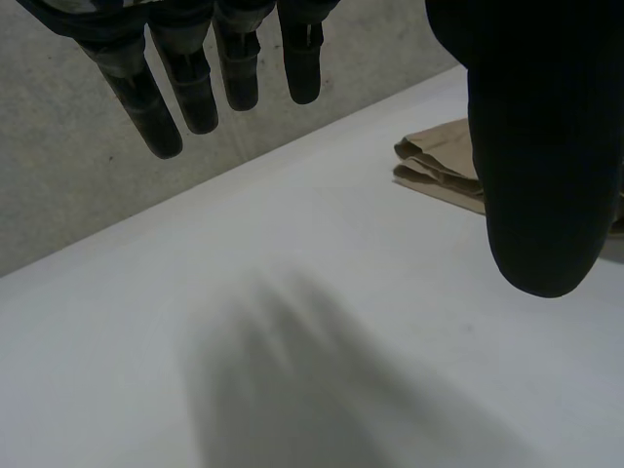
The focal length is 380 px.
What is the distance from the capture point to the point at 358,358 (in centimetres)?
26.4

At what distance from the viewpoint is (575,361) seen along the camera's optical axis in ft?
0.72

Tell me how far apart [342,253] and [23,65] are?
54.7 centimetres

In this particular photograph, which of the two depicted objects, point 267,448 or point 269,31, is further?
point 269,31

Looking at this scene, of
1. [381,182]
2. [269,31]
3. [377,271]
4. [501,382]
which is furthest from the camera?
[269,31]

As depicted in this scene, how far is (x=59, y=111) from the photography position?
580 millimetres

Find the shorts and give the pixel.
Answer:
(438, 165)

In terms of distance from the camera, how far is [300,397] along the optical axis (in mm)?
251

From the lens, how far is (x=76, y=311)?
42.5 cm

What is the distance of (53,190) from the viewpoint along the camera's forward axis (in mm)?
603

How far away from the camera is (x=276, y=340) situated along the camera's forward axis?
30.0 cm

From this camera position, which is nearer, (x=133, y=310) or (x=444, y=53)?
(x=133, y=310)

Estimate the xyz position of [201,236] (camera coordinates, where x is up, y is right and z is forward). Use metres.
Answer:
(0.001, -0.145, 0.498)

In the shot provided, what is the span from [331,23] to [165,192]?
1.462ft

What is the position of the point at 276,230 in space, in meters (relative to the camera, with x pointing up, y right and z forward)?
(0.008, -0.043, 0.448)

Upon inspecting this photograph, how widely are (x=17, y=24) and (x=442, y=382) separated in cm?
69.4

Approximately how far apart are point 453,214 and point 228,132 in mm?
470

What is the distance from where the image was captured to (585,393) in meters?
0.20
